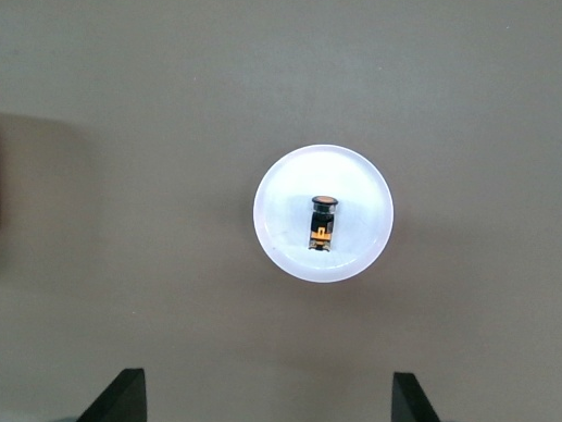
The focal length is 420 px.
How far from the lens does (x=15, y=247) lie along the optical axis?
644 millimetres

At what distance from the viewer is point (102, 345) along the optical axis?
25.71 inches

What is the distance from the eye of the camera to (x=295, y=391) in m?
0.623

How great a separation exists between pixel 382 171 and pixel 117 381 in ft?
1.537

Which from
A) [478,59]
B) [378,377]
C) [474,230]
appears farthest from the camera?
[378,377]

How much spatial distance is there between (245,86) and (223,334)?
1.163 feet

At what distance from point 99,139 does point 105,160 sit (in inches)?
1.15

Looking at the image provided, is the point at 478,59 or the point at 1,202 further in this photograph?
the point at 1,202

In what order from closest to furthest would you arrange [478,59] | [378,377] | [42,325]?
[478,59]
[378,377]
[42,325]

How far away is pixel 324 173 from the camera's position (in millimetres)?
562

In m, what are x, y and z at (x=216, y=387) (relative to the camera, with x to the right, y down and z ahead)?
(-0.098, 0.272, 0.640)

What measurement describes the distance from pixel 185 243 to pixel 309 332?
22.0 cm

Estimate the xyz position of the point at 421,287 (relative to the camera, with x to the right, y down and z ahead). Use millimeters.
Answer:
(195, 107, 572)

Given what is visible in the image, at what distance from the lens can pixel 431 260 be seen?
1.851 ft

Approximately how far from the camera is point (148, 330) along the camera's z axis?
63.8 centimetres

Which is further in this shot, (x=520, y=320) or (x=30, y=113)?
(x=30, y=113)

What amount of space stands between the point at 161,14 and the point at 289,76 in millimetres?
185

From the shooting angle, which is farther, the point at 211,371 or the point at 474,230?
the point at 211,371

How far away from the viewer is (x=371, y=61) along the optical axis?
0.534 metres

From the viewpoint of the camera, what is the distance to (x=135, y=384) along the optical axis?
140 mm

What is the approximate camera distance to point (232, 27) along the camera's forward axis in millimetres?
550

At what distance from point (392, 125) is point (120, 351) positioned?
52.4 cm

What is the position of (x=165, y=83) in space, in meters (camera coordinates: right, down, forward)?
(-0.153, -0.170, 0.573)
